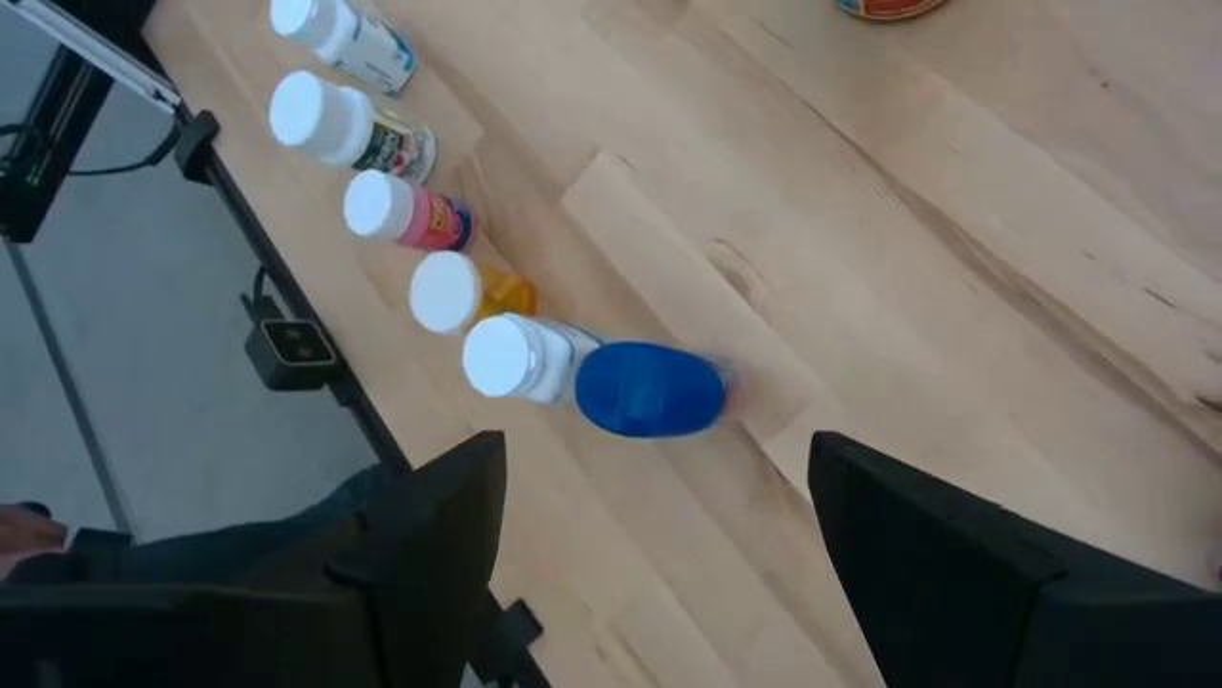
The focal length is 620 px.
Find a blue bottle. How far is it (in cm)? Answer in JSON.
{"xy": [652, 388], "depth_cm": 25.8}
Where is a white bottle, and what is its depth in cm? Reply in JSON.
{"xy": [350, 37], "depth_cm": 39.3}
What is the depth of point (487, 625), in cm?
38.5
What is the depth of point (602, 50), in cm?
37.3
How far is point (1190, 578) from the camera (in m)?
0.248
